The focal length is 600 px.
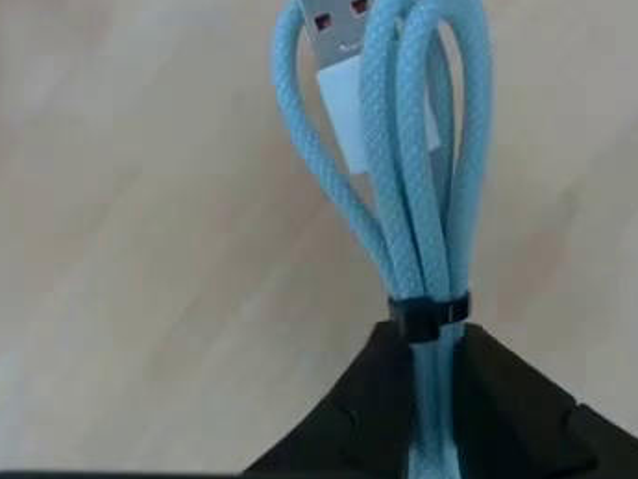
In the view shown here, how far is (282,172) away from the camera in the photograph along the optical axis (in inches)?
4.97

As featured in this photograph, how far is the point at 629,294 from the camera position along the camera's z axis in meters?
0.13

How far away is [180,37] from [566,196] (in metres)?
0.09

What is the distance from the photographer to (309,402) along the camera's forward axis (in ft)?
0.45

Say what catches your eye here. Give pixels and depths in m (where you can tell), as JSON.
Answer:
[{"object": "light-blue coiled USB cable", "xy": [394, 111]}, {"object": "black tie band", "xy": [428, 309]}, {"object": "USB plug", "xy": [348, 10], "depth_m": 0.092}]

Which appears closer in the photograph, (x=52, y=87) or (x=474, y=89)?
(x=474, y=89)

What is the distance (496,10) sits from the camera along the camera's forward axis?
12.0cm

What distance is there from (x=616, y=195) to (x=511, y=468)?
0.08 metres

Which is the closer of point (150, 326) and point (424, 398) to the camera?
point (424, 398)

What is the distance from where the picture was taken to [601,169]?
4.96 inches

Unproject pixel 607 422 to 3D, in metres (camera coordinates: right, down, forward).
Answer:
(0.033, 0.021, 0.065)

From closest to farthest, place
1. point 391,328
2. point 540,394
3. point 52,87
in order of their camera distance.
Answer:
point 540,394
point 391,328
point 52,87

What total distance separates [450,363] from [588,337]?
0.06 metres

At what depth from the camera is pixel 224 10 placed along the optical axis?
0.396 ft

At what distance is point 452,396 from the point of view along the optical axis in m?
0.09

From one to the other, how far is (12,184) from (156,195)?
0.03 m

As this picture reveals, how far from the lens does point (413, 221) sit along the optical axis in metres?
0.09

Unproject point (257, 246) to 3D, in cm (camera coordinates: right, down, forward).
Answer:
(-1.3, 0.2, 12.9)
